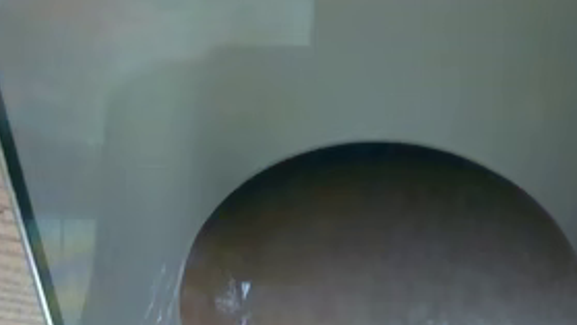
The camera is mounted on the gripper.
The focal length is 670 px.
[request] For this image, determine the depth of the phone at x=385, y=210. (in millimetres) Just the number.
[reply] 74
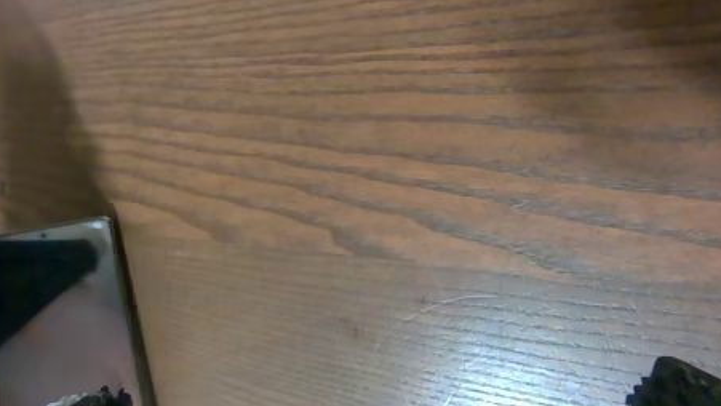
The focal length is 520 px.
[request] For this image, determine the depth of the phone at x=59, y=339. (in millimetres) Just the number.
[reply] 318
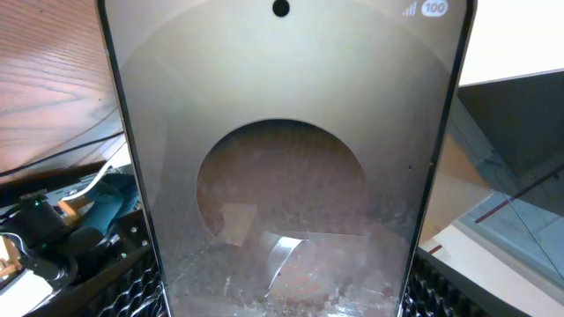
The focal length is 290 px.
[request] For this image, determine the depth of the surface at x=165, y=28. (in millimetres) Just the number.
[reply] 63
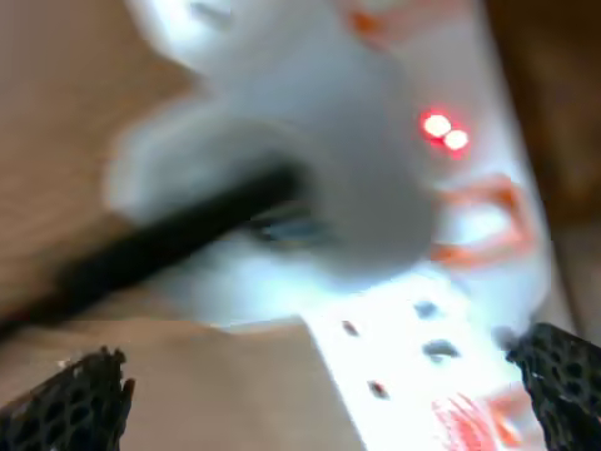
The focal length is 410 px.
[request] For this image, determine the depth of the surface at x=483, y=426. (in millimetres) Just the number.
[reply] 110
